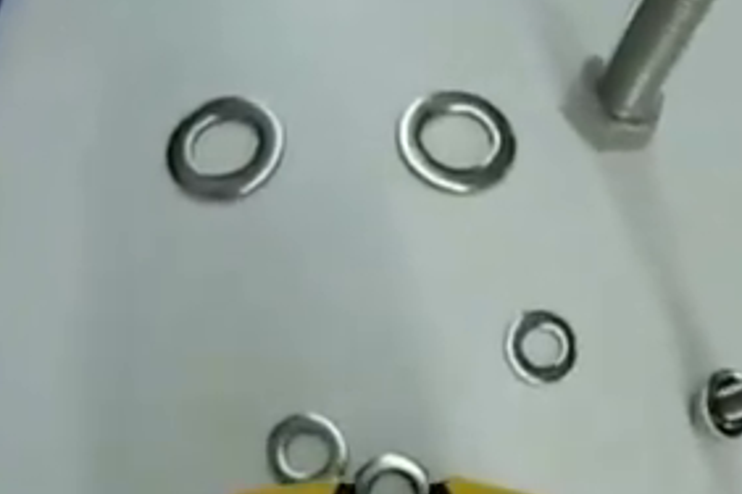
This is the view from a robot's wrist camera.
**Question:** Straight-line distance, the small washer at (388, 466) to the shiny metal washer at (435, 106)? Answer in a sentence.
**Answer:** In the real scene, the small washer at (388, 466) and the shiny metal washer at (435, 106) are separated by 107 millimeters, point to point.

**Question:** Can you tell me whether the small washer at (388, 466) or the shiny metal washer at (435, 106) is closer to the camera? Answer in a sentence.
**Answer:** Of the shiny metal washer at (435, 106) and the small washer at (388, 466), the one nearer the lens is the small washer.

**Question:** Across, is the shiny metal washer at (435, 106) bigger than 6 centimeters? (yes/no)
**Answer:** no

